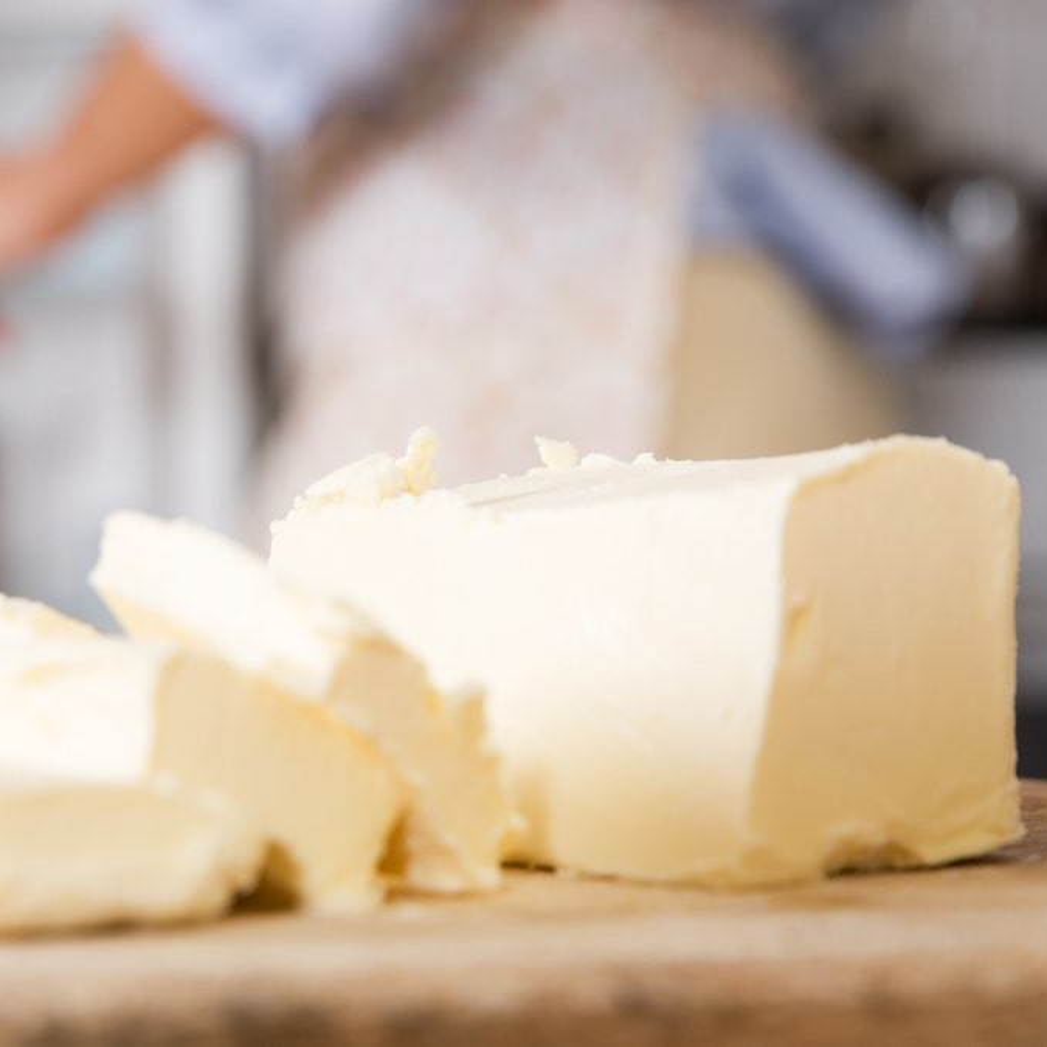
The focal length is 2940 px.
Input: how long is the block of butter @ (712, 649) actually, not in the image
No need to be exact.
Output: 4 inches
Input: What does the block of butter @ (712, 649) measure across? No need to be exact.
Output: 2 inches
